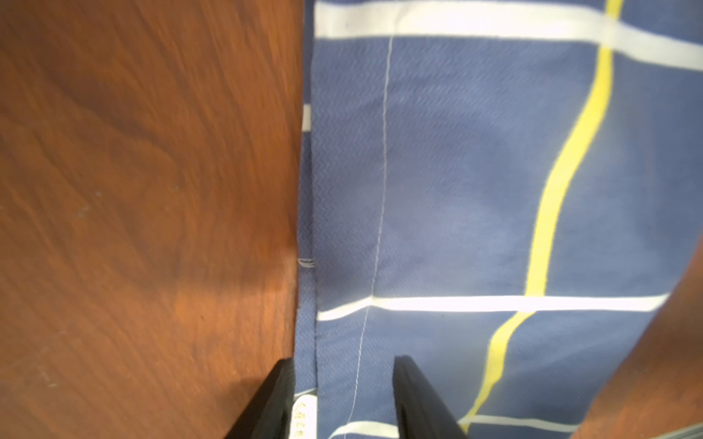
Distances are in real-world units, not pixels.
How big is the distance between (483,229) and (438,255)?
0.074 feet

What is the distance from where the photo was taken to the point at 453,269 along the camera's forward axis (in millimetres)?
121

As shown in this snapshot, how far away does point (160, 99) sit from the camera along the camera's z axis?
0.085 m

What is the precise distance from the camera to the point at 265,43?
0.084m

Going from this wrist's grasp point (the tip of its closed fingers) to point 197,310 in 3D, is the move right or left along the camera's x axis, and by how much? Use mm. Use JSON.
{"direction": "left", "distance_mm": 72}

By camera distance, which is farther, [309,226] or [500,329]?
[500,329]

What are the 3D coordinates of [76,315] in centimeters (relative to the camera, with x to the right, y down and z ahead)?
(-12.1, 3.9, 10.9)

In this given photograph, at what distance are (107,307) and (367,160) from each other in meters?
0.131

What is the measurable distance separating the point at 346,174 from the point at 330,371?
0.362ft

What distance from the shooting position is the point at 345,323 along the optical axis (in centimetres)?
13.3

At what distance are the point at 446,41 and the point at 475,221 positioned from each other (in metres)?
0.068

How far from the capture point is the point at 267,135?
0.094 metres

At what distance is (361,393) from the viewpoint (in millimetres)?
158

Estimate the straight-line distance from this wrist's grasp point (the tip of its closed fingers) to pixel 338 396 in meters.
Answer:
0.081

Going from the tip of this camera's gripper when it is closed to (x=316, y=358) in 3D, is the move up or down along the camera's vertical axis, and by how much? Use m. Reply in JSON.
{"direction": "down", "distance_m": 0.023}

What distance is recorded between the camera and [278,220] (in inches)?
4.23

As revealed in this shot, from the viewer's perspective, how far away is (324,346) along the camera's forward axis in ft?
0.452

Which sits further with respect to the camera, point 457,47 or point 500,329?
point 500,329

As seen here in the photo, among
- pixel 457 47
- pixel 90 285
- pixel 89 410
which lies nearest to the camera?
pixel 457 47

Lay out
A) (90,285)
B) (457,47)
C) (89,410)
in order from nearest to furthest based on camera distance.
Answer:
(457,47)
(90,285)
(89,410)

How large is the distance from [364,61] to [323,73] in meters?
0.015

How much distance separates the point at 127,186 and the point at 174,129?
28mm

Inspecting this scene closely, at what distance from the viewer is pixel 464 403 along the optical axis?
6.76 inches

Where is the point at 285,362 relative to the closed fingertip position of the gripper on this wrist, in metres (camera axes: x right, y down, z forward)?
(-0.021, -0.005, -0.012)

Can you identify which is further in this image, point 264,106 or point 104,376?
point 104,376

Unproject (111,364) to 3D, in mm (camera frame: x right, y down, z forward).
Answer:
(-118, 67, 121)

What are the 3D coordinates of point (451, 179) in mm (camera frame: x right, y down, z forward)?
(43, -16, 103)
